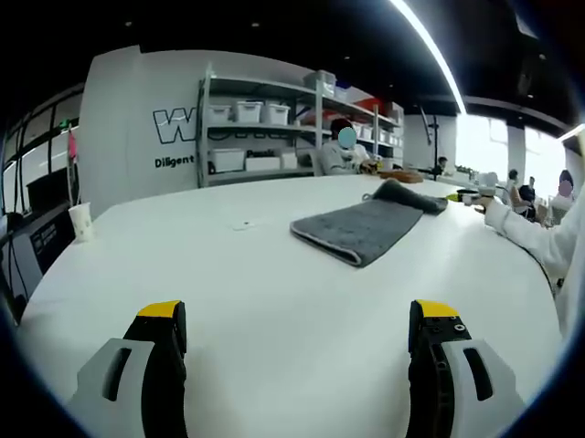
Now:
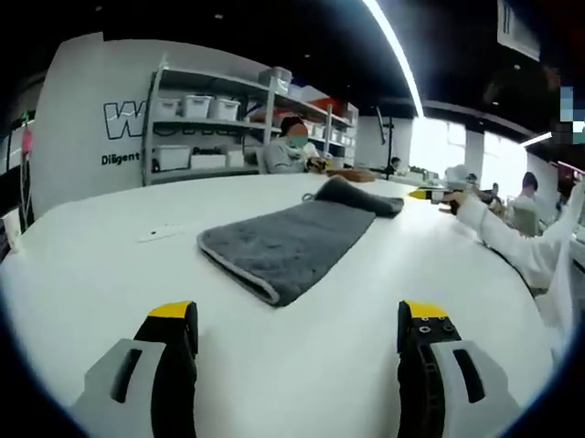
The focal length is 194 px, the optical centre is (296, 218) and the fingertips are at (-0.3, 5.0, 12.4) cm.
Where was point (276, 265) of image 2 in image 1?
[353, 243]
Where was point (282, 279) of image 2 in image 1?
[362, 250]
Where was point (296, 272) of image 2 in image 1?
[368, 246]
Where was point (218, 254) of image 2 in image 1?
[312, 235]
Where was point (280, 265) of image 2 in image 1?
[355, 243]
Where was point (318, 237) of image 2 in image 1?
[379, 227]
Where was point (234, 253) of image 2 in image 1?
[322, 235]
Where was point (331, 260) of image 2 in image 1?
[391, 242]
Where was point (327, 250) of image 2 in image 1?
[387, 235]
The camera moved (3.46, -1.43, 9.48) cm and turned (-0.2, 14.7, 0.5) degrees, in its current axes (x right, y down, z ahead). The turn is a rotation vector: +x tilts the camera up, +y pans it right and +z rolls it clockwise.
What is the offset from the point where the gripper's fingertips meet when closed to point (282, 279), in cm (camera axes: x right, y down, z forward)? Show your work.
Match in image 1: (362, 250)
Lens distortion: small
Without the rotation = (362, 250) rotated by (0.2, -14.7, -0.5) degrees = (310, 247)
Shift in y = 247 − 279 = -32 px
Pixels from centre = 247 − 218 = 29 px
Depth = (focal length × move down − pixels from centre × move ahead) / shift = (194 × (-1.43) − 29 × 9.48) / (-32) = (-277.42 − 274.92) / (-32) = -552.34 / (-32) = 17.3 cm
Right of the camera ≈ -1.3 cm
Down from the camera ≈ 5.6 cm
From the fingertips = (right, down, depth) − fingertips = (-1.3, 5.6, 17.3) − (-0.3, 5.0, 12.4) = (-1.0, 0.6, 4.9) cm
Is that point where the fingertips would close? no
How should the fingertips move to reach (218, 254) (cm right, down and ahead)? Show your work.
Match in image 1: (312, 235)
Lens distortion: too large to triangulate
Depth ≈ 20.6 cm
Right of the camera ≈ -8.8 cm
Down from the camera ≈ 4.0 cm
From the fingertips = (right, down, depth) − fingertips = (-8.8, 4.0, 20.6) − (-0.3, 5.0, 12.4) = (-8.5, -1.0, 8.2) cm
Is that point where the fingertips would close? no
